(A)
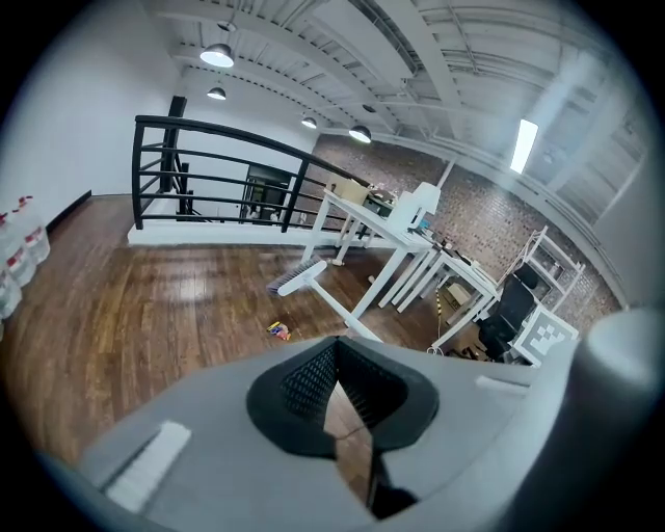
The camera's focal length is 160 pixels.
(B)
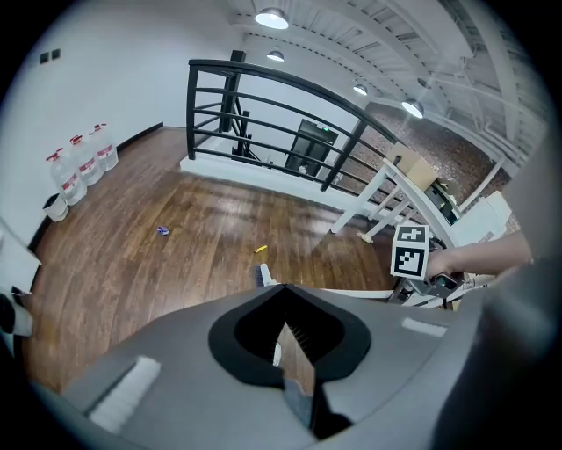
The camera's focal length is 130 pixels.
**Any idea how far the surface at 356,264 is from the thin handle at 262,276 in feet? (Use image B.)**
roughly 2.8 ft

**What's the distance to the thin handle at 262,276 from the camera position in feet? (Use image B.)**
roughly 2.3 ft

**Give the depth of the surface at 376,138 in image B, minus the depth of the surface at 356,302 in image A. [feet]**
7.4 ft

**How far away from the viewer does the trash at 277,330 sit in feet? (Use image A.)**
roughly 2.9 ft

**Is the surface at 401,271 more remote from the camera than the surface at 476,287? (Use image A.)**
yes

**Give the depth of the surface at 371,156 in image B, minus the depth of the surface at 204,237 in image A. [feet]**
9.6 ft

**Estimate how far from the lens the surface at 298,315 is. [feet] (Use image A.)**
roughly 3.4 ft

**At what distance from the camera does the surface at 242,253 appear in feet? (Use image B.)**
roughly 2.7 ft

